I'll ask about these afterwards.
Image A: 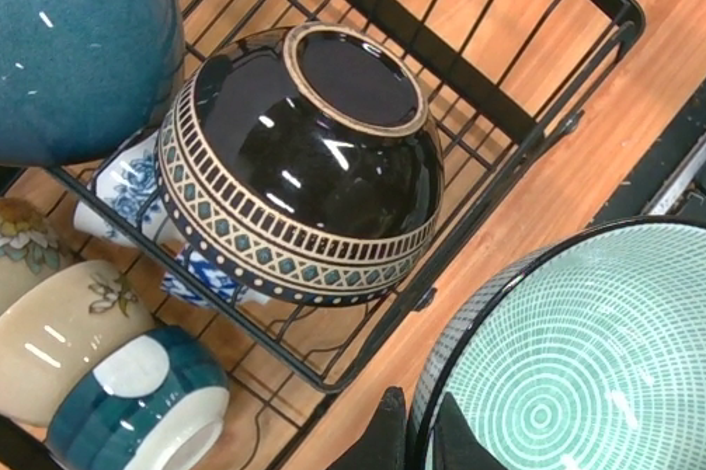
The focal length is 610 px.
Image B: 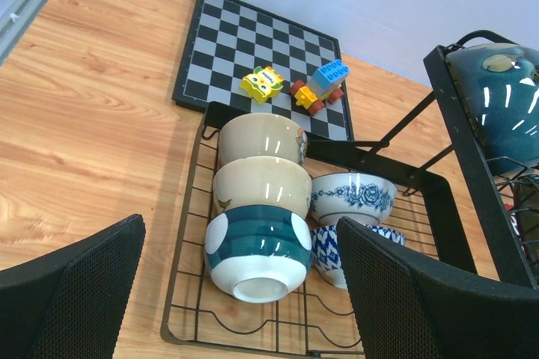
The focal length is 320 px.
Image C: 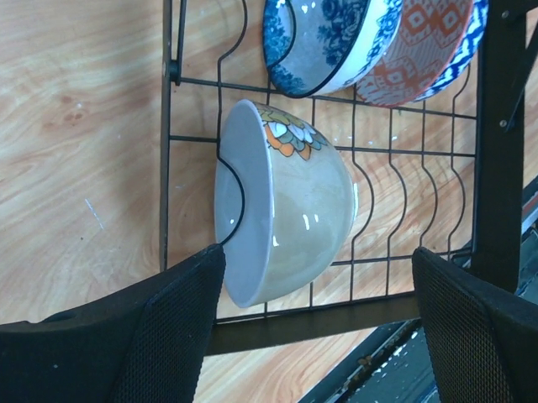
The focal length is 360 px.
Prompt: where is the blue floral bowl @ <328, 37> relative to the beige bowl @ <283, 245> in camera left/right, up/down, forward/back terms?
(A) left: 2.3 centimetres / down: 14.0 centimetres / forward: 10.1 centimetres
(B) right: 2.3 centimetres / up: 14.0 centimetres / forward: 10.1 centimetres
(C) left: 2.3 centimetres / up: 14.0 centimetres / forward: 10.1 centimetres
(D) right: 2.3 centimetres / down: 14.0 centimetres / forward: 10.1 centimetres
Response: B

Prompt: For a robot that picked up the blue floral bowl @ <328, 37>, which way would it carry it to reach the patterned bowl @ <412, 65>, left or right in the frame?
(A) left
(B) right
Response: B

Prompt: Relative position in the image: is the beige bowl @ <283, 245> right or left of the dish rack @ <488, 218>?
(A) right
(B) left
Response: B

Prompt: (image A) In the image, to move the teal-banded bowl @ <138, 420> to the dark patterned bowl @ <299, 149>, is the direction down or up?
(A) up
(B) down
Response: A

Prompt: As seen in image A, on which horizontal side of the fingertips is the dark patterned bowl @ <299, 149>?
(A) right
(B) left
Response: B

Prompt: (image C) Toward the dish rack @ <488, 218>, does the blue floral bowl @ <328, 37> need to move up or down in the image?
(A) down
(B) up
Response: A

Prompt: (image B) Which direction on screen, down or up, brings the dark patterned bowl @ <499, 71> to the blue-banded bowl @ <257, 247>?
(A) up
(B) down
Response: B

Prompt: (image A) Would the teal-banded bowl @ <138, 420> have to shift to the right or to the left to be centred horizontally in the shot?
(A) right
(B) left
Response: A

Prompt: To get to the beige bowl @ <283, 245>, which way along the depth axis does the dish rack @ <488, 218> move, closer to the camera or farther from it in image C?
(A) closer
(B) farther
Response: A

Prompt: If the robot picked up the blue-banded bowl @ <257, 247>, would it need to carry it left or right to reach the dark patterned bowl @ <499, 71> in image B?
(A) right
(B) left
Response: A

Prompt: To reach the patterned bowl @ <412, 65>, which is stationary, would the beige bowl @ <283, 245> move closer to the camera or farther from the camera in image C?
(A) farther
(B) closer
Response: A

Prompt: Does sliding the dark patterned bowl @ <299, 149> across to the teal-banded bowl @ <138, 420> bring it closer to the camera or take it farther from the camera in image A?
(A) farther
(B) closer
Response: A

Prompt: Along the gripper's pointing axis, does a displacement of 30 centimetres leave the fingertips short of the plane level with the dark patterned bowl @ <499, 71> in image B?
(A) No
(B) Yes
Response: A

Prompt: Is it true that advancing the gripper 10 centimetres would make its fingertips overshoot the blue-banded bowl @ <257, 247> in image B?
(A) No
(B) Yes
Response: B

